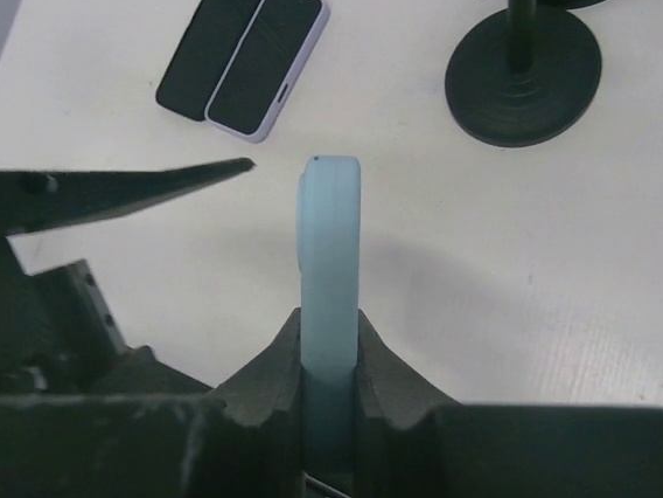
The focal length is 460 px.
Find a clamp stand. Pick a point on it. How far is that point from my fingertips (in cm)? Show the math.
Where the fingertips would meet: pixel (329, 317), depth ≈ 14.9 cm
Clamp stand: pixel (523, 73), depth ≈ 33.3 cm
Forward = object depth − fingertip depth = 33.3 − 14.9 = 18.4 cm
Right of the fingertips ≈ 14.1 cm
Down from the fingertips ≈ -15.8 cm
Distance = √(forward² + right² + down²) = √(18.4² + 14.1² + (-15.8)²) = 28.1 cm
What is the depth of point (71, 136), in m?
0.536
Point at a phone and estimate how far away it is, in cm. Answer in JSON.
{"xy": [290, 20], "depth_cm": 43.0}
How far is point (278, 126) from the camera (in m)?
0.429
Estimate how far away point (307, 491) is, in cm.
35.9
